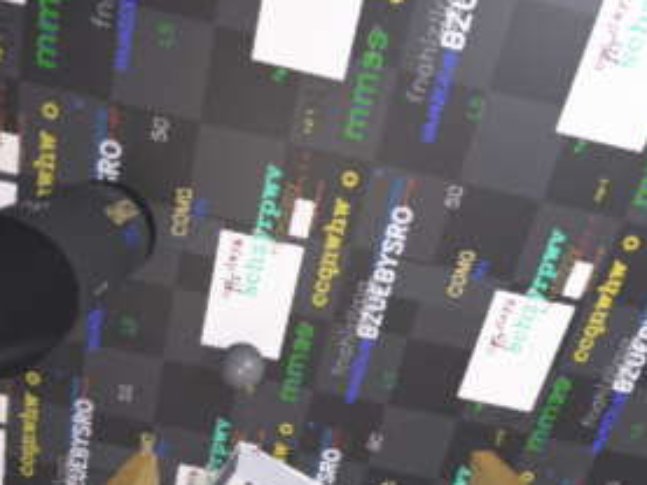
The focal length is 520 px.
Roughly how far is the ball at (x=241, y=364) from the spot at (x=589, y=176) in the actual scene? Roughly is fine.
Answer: 20 cm.
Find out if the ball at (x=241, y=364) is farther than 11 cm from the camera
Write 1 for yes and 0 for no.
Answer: 1
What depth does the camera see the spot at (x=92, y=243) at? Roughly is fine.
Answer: 19 cm.
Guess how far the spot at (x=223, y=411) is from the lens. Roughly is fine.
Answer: 30 cm.
